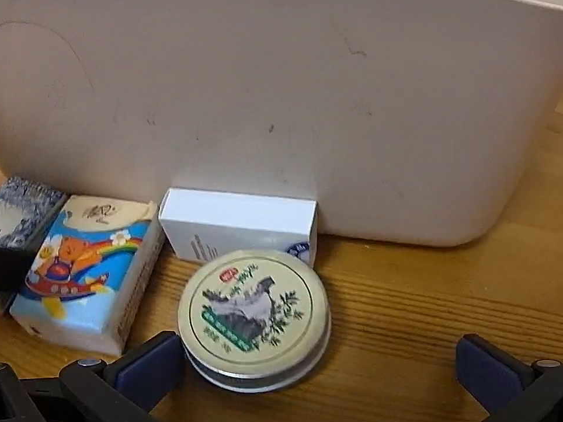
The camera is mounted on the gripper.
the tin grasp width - 52 millimetres.
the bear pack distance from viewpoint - 147 millimetres.
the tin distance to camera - 143 millimetres.
